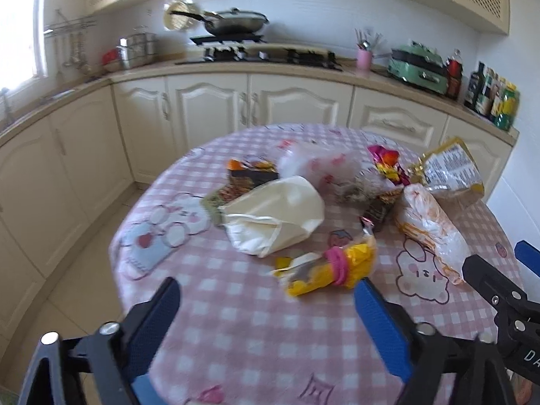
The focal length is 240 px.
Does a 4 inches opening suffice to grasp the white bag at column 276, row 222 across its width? Yes
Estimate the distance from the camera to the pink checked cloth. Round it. It's about 6 inches away.
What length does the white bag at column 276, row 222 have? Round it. Maybe 4 inches.
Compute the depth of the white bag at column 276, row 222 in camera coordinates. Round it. Close to 8 inches.
